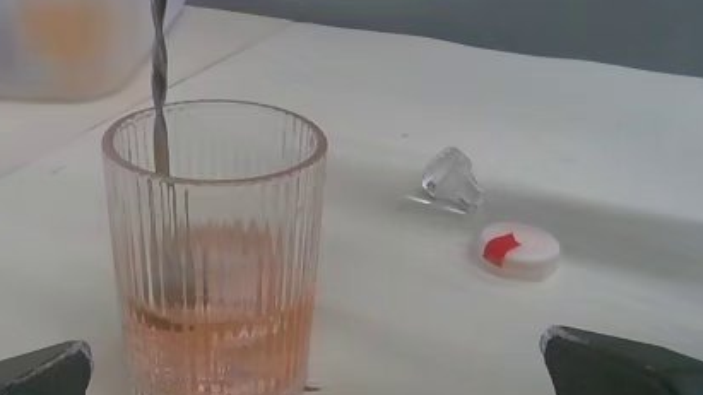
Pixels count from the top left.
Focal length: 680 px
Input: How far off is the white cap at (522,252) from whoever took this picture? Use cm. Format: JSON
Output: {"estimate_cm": 32.6}
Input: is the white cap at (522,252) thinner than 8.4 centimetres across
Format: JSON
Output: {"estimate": true}
